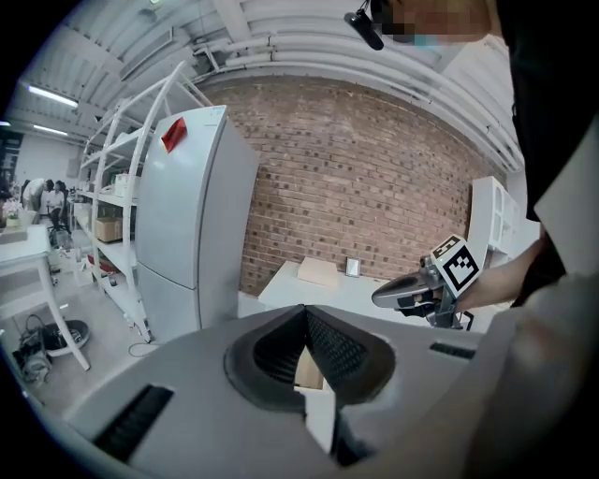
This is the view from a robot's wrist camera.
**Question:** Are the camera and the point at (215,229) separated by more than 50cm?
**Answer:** yes

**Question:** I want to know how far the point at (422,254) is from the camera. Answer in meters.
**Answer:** Roughly 1.045m from the viewpoint.

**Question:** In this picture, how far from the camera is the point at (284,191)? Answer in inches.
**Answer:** Roughly 41.6in from the viewpoint.

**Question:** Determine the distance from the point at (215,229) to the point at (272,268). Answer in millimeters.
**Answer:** Estimated: 591mm.

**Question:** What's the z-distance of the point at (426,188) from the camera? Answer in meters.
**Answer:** It's 0.980m away.

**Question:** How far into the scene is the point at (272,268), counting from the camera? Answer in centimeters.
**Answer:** Roughly 112.6cm.

